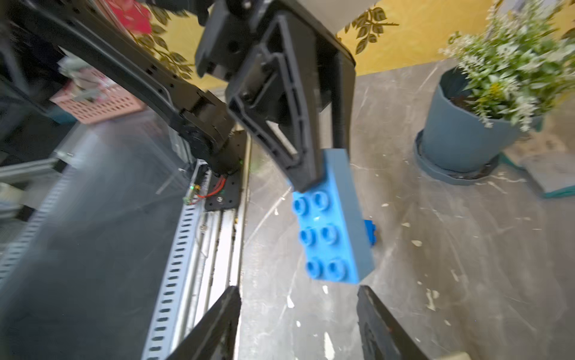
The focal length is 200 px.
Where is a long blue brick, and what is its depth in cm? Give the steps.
Pixel: (334, 240)
Edge pixels: (300, 225), (360, 211)
Size in pixels = sqrt((360 - 300)**2 + (225 - 211)**2) = 62 px
Physical size ~ 3.4 cm
Depth = focal length * physical size / size in pixels = 200 * 3.4 / 62 = 11.0 cm
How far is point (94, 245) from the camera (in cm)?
40.6
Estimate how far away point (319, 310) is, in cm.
28.6
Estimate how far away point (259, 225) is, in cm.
37.0
